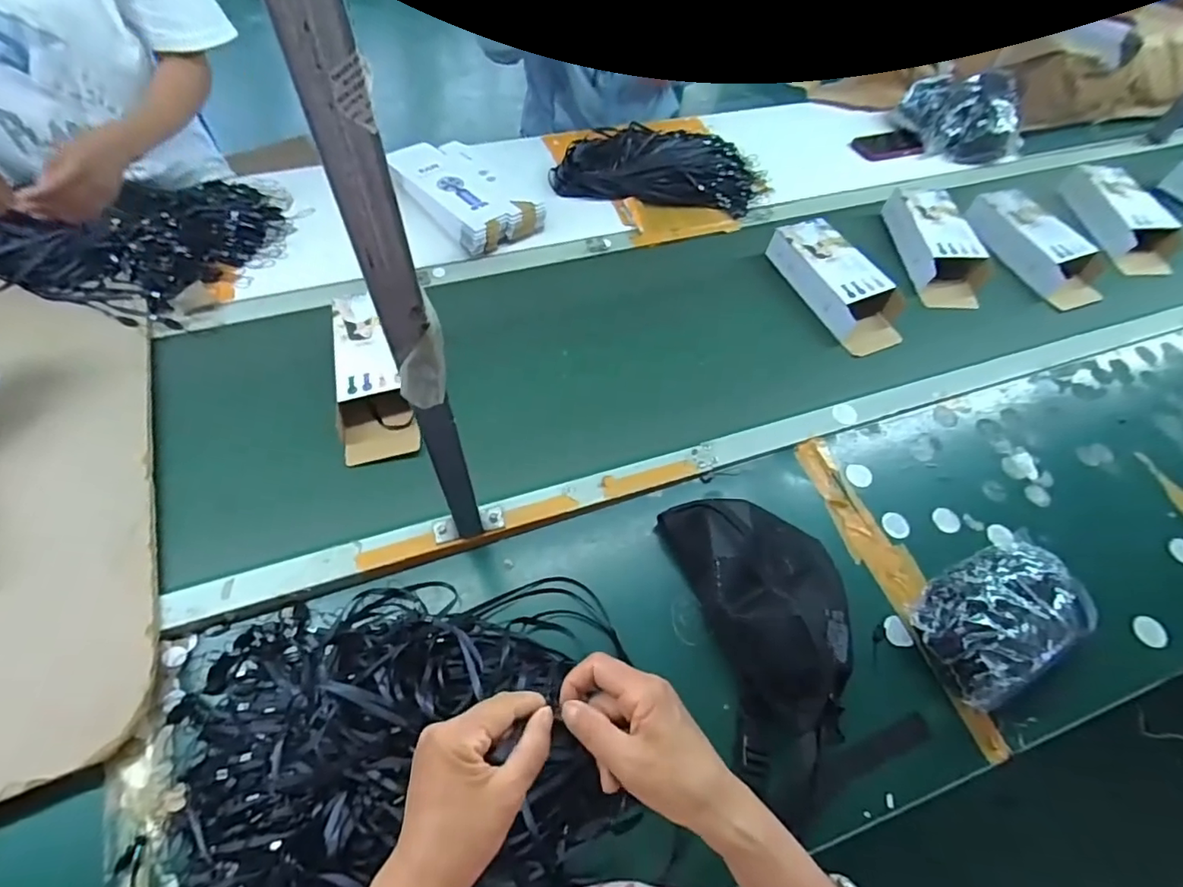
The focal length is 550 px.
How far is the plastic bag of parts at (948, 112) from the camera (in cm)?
116.2
